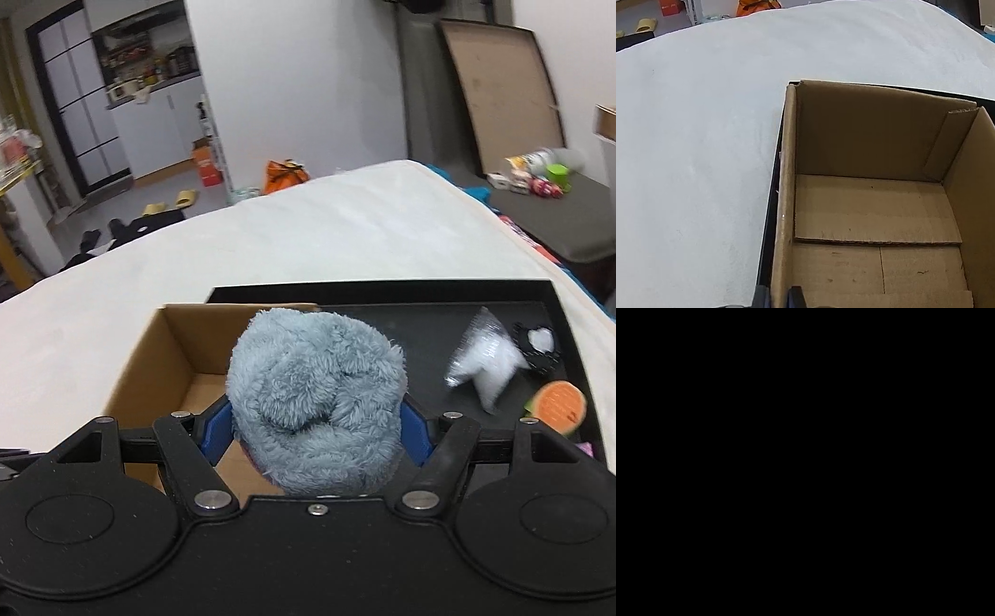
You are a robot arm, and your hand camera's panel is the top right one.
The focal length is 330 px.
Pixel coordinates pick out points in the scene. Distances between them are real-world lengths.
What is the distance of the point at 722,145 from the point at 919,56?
0.34 meters

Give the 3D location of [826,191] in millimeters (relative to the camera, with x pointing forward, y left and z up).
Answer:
(271, -17, -30)

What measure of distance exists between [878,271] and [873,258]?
11 mm

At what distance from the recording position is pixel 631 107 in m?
0.41

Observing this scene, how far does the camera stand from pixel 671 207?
28.5 centimetres

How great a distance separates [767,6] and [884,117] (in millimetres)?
1275

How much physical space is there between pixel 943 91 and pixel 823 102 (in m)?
0.26

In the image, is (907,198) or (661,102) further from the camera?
(661,102)

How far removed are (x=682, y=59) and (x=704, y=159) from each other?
247mm

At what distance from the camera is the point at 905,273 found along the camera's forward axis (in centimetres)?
22.7

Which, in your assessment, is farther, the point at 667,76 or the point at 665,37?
the point at 665,37

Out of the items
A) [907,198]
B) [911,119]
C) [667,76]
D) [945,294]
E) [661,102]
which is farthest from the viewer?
[667,76]

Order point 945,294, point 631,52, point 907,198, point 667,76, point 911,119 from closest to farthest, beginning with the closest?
point 945,294
point 911,119
point 907,198
point 667,76
point 631,52

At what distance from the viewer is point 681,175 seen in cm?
31.4

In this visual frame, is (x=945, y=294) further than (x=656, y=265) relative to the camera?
No

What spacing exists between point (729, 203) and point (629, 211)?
0.333 feet

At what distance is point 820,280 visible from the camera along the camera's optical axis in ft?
0.72

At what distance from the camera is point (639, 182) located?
30.9 centimetres

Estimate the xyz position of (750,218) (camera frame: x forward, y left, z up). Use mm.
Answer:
(277, 47, -55)

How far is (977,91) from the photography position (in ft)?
1.42

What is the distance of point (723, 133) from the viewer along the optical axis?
1.177 feet

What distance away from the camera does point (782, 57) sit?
480 mm

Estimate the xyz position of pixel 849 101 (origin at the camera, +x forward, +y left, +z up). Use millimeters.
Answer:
(234, -32, 38)
